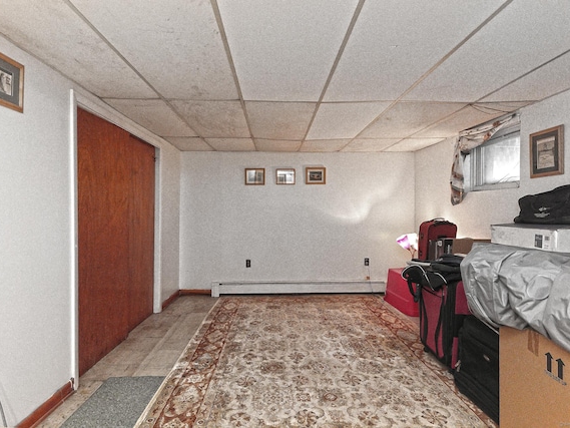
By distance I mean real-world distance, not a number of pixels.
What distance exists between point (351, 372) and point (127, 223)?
102 inches

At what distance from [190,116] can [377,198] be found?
3.09 m

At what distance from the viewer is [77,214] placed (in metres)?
2.29

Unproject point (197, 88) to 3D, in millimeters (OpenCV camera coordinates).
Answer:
(-675, -973, 2296)

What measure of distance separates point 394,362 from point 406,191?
2944mm

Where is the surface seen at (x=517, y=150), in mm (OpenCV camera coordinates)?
(2338, -634, 2894)

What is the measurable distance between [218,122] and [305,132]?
1022mm

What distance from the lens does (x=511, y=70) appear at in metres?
1.92

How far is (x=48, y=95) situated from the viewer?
199 cm

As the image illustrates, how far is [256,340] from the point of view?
2945mm

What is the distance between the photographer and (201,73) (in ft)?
6.69

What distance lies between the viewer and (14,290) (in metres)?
1.72

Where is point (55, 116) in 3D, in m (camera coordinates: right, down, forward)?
(-1.57, -0.67, 2.05)

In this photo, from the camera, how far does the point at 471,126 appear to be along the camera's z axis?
3238mm

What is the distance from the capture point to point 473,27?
148 centimetres

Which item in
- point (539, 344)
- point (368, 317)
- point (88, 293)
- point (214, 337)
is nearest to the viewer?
point (539, 344)

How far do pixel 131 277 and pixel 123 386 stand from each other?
1.25 metres

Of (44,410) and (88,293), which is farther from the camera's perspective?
(88,293)

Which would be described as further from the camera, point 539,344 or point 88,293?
point 88,293

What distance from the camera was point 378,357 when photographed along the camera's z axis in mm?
2581

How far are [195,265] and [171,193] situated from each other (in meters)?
1.17

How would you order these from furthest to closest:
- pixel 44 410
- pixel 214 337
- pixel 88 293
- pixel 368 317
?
pixel 368 317
pixel 214 337
pixel 88 293
pixel 44 410

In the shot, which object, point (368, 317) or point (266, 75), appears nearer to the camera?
point (266, 75)
